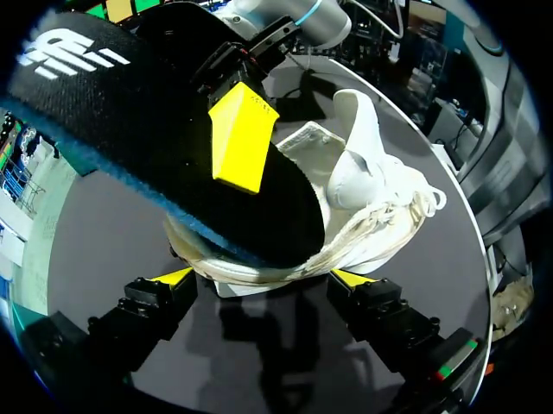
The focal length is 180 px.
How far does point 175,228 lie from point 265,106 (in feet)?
0.262

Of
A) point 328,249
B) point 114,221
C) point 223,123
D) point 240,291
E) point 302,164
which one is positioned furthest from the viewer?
point 114,221

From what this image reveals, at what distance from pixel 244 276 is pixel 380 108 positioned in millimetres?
499

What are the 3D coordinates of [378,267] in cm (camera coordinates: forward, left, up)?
(17.6, -12.3, -7.0)

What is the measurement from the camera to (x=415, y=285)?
6.20 inches

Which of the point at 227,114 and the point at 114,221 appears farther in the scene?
the point at 114,221

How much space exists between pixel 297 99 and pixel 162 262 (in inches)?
16.32

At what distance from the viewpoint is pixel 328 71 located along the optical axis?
1.690 ft

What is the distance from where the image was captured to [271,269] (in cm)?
10.9

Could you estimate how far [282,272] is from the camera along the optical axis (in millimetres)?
112

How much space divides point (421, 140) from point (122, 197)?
0.639m

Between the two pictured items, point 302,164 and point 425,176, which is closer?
point 302,164

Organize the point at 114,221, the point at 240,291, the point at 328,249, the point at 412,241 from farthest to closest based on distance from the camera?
the point at 114,221 → the point at 412,241 → the point at 240,291 → the point at 328,249

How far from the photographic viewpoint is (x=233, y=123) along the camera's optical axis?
60 mm

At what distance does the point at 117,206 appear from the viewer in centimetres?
23.9

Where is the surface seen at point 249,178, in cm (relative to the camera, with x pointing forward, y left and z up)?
(6.6, 0.8, 1.0)

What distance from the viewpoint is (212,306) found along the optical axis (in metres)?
0.166

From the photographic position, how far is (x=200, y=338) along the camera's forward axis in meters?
0.146

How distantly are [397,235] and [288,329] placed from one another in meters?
0.141

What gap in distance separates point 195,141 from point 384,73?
3095 millimetres

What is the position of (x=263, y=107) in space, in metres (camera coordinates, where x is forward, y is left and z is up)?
(0.068, 0.003, 0.041)

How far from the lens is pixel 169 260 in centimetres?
19.2

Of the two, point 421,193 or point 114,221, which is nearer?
point 421,193
